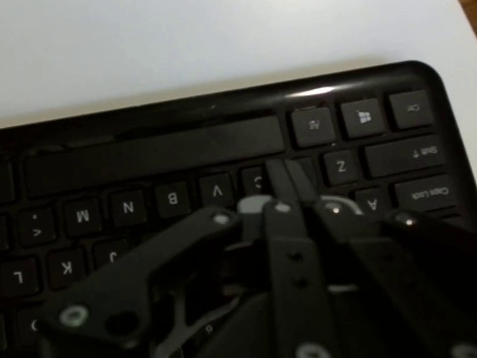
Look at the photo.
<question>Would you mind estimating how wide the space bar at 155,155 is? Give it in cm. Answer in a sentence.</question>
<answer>From the image, the width of the space bar at 155,155 is estimated at 1.7 cm.</answer>
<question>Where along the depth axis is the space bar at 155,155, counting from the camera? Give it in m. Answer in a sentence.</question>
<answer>Measured from the camera, the space bar at 155,155 is 0.189 m away.</answer>
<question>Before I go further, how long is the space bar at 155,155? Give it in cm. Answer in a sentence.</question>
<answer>Taking its longest dimension, the space bar at 155,155 measures about 11.0 cm.</answer>
